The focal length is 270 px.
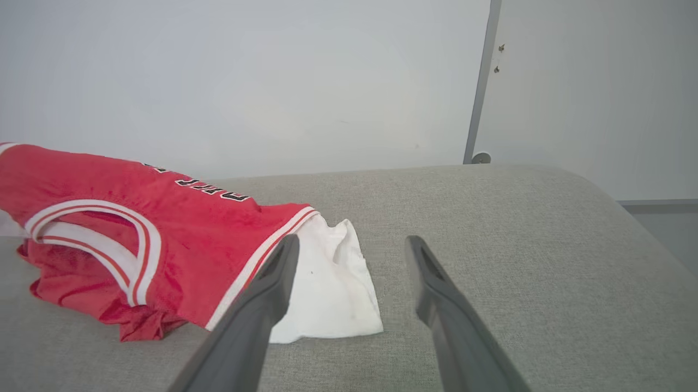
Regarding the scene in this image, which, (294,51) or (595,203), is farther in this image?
(294,51)

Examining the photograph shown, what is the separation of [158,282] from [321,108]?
0.40 metres

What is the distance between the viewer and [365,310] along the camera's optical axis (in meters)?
0.23

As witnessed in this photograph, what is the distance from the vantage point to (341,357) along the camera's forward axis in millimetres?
205

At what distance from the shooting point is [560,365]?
0.617ft

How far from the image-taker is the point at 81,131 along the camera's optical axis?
0.57 meters

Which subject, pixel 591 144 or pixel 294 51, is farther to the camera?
pixel 591 144

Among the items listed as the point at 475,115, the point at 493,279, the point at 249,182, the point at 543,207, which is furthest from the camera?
the point at 475,115

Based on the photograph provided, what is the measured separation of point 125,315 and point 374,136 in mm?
468

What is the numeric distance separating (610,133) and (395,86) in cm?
51.6

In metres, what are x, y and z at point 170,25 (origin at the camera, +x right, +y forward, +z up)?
(-0.295, 0.438, 0.285)

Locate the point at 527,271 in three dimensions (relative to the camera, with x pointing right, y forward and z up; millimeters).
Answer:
(167, 248, -71)

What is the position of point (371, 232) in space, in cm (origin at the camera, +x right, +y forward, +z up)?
(2.6, 29.9, -4.1)

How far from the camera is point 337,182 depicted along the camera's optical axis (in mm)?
396

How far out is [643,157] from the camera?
0.61 m

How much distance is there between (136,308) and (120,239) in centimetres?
6.2

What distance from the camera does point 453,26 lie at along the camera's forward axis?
428 millimetres

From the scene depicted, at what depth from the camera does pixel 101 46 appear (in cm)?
45.6

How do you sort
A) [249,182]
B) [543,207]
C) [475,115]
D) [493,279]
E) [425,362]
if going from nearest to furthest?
[425,362] → [493,279] → [543,207] → [249,182] → [475,115]

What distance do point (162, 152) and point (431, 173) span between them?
578 millimetres

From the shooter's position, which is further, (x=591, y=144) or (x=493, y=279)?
(x=591, y=144)

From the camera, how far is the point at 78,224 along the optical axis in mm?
238

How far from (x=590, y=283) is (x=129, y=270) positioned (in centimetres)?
39.9
